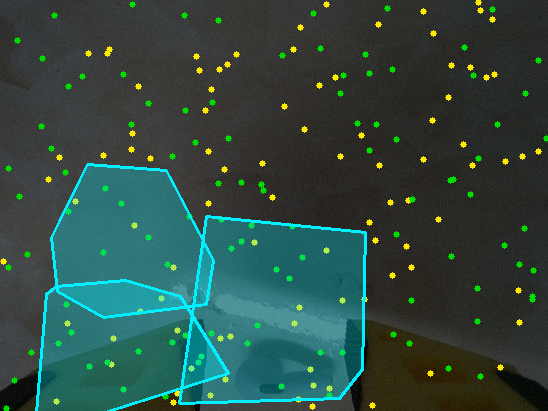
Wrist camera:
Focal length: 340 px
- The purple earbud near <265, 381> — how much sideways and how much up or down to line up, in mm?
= 3 left; 27 down
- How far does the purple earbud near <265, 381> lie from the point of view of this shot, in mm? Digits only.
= 110
